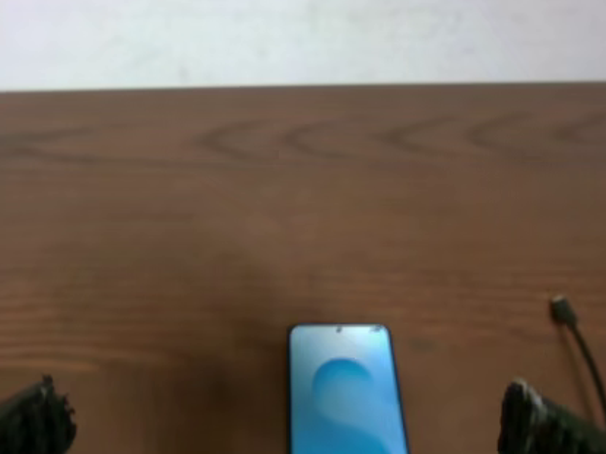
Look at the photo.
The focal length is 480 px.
the phone up/down from approach axis (gripper frame) - down: 17.3 centimeters
fingertip advance needed to reach the phone - 13.7 centimeters
the phone side relative to gripper (left/right) - right
